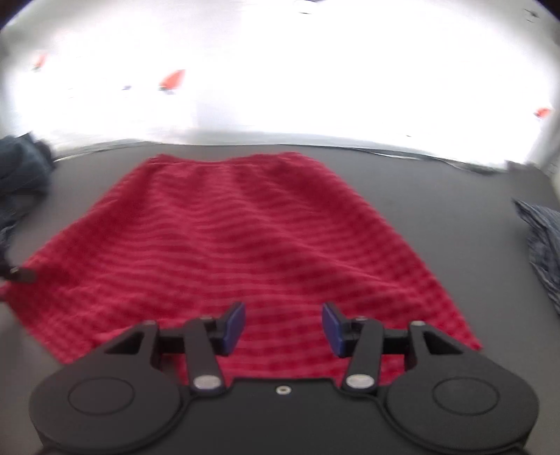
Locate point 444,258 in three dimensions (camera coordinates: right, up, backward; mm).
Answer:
(215, -22, -304)

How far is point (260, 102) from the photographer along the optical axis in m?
0.43

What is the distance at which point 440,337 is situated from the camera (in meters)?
0.07

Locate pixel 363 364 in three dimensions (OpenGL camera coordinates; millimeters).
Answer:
(21, -34, -64)

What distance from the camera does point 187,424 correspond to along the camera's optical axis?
0.04 metres

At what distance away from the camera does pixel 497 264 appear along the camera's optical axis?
0.30 metres

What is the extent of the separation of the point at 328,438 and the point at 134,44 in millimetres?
574

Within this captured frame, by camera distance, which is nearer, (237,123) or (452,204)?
(452,204)

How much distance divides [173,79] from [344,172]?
0.37m

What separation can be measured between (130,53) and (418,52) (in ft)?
1.74

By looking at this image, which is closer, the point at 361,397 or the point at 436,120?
the point at 361,397

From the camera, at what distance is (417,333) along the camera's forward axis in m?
0.08

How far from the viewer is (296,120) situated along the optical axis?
467 mm

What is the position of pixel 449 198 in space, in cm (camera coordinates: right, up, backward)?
(29.8, 7.9, -40.0)

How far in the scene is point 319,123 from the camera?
0.47 metres

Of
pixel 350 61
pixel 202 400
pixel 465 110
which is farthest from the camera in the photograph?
pixel 465 110

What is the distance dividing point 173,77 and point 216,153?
0.592 feet

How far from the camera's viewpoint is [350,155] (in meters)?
0.48

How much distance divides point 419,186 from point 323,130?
0.22 metres

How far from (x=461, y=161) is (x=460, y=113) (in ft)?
0.45

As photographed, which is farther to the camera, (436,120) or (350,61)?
(436,120)

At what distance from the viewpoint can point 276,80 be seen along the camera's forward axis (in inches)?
15.36

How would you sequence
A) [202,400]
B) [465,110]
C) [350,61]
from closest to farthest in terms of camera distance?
[202,400] < [350,61] < [465,110]
